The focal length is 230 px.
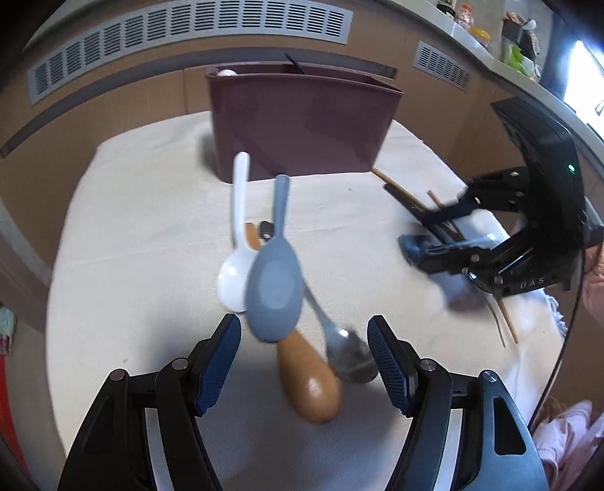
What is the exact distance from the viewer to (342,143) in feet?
0.684

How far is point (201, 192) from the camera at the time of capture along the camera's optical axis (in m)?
0.194

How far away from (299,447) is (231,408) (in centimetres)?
4.3

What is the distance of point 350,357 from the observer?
0.127 meters

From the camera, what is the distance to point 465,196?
0.583 ft

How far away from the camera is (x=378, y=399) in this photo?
0.374 feet

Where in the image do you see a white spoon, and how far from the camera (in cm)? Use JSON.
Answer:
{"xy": [236, 264], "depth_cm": 15.5}

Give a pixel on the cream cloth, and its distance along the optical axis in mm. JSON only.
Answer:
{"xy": [151, 212], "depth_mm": 173}

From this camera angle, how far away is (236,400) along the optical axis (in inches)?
4.12

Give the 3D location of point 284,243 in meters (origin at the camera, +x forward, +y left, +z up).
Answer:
(0.157, 0.012, 0.008)

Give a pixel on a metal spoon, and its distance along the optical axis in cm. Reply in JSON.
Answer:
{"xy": [347, 359], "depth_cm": 12.7}

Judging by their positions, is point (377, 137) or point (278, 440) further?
point (377, 137)

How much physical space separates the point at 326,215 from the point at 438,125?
0.655 metres

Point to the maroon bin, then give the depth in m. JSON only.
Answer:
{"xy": [302, 125], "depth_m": 0.179}

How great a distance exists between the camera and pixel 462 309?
0.519 ft

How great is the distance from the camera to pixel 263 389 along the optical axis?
0.111m

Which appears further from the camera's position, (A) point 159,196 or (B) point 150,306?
(A) point 159,196

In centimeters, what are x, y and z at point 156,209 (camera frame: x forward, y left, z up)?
(17.5, 13.1, 4.1)

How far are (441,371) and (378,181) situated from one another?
0.721 feet

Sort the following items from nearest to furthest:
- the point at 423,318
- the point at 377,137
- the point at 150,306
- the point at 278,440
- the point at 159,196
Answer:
the point at 278,440
the point at 150,306
the point at 423,318
the point at 159,196
the point at 377,137

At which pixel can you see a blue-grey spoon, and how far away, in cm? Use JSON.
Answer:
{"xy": [276, 283], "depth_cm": 13.5}

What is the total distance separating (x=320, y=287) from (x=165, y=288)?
10.6 centimetres

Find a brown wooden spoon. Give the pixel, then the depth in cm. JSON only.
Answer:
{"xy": [310, 385], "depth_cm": 11.2}
